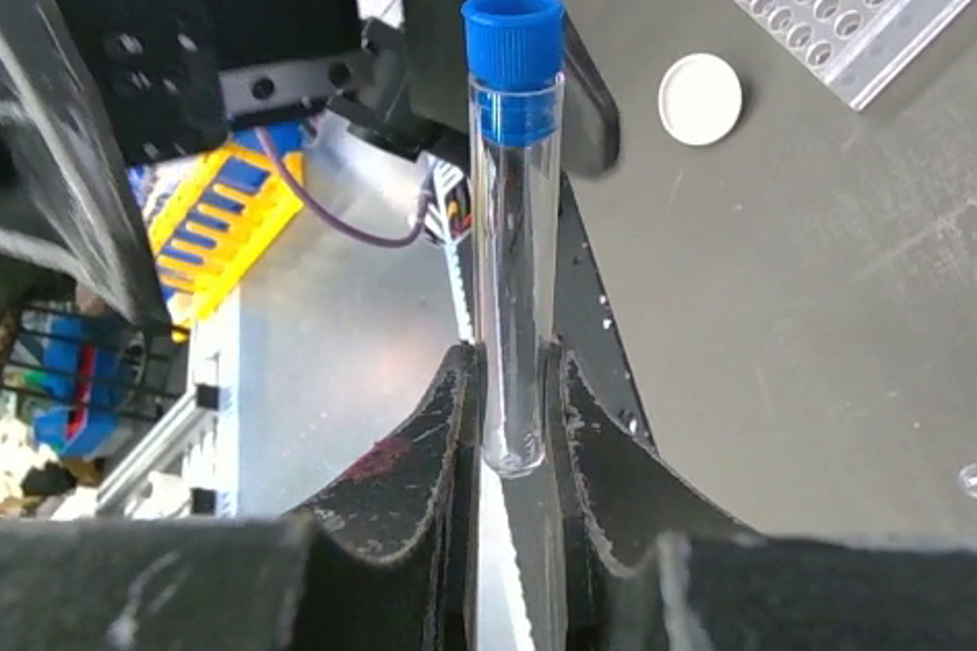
If air were blown at the white round cup from the outside inward toward the photo's middle, which way would the white round cup be pushed, right or left? Answer in JSON. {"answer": "left"}
Which side of the white round cup would you tap to send it toward the middle of the picture, left or right? Answer in JSON. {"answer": "right"}
In a depth image where larger numbers mean farther from the camera, which would have the smaller value, the white round cup or the blue cap located at column 515, row 44? Answer in JSON. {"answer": "the blue cap"}
